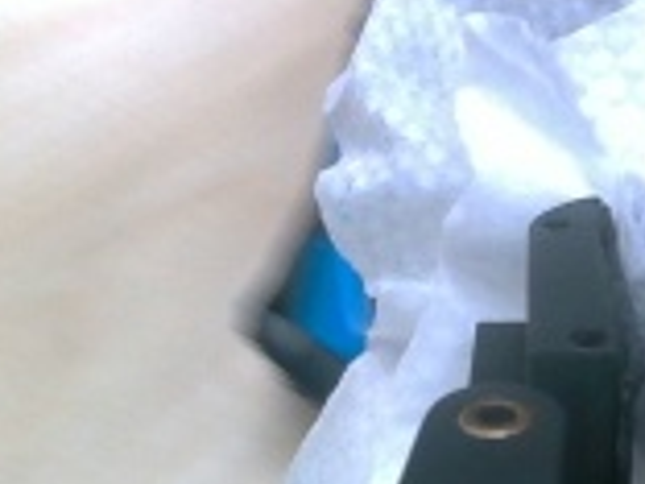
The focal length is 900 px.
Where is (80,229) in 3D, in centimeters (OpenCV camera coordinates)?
(-5.3, -0.3, 22.4)

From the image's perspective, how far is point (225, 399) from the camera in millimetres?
201

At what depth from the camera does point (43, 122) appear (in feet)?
0.79

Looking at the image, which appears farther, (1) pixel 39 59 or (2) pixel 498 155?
(1) pixel 39 59

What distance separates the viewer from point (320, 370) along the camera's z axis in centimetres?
16.8

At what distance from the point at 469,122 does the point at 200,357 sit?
0.384ft

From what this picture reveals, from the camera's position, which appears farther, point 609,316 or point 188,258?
point 188,258

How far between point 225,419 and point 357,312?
0.04 m

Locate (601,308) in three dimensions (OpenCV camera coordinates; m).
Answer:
(0.024, 0.006, 0.075)

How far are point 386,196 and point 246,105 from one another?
0.14 metres

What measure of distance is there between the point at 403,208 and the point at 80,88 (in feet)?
0.52

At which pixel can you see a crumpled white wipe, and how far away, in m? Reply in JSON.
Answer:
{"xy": [638, 76], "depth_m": 0.113}

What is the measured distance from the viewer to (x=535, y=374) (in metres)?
0.07

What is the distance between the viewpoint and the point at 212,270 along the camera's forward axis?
0.711 feet

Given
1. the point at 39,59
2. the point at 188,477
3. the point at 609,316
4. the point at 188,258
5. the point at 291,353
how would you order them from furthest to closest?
1. the point at 39,59
2. the point at 188,258
3. the point at 188,477
4. the point at 291,353
5. the point at 609,316

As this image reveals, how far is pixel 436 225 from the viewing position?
10.6 centimetres

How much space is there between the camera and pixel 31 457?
0.647 feet

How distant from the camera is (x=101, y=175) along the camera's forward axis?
0.760ft
